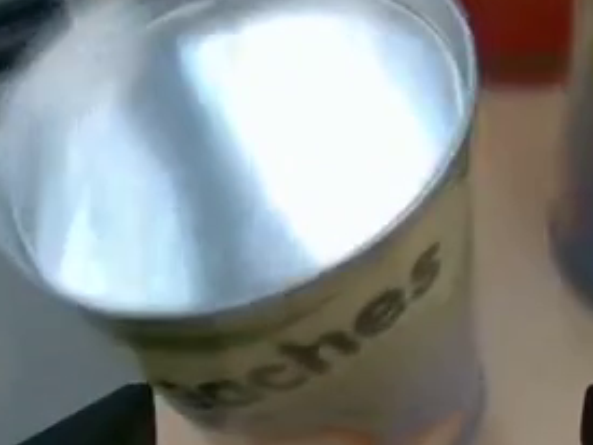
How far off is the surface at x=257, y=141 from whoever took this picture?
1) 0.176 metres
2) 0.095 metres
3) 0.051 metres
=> 2
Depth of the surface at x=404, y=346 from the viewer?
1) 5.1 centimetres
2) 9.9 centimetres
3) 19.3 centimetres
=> 2
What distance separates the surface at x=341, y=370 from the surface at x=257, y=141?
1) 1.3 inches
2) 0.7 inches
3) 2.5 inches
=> 1
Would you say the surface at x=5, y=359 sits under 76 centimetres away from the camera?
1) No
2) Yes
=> 1
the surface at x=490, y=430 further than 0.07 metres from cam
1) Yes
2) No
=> 1
